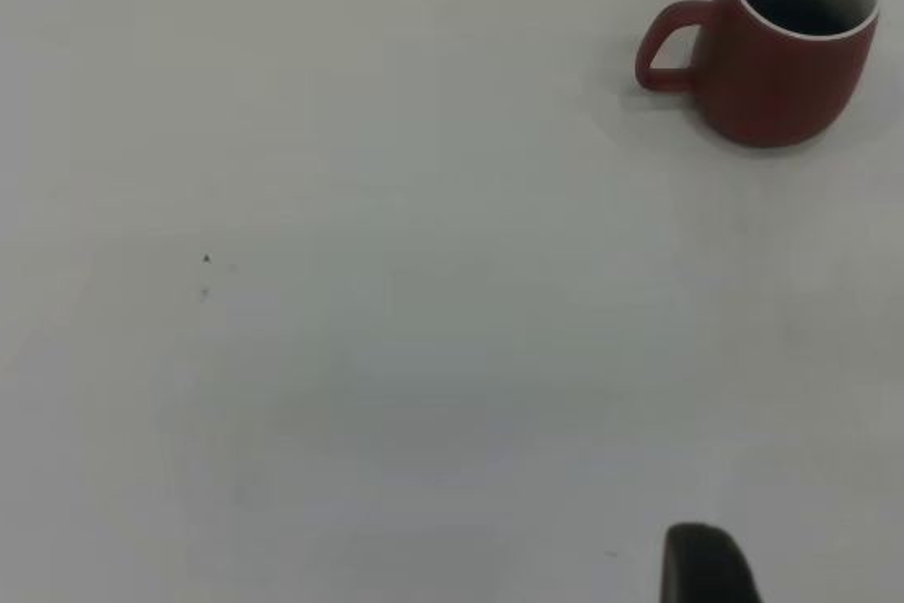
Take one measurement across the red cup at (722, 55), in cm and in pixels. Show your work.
Actual size ≈ 12.3 cm
Opposite edges: (637, 55), (865, 55)
Apparent size = 865 − 637 = 228 px
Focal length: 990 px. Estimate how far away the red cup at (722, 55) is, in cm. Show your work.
Depth = focal length × actual size ÷ apparent size = 990 × 12.3 ÷ 228 = 53.4 cm
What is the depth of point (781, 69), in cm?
52.5
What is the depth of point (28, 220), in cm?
55.1
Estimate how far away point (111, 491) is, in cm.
48.6
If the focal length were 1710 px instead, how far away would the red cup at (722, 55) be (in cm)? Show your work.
Depth = focal length × actual size ÷ apparent size = 1710 × 12.3 ÷ 228 = 92.2 cm
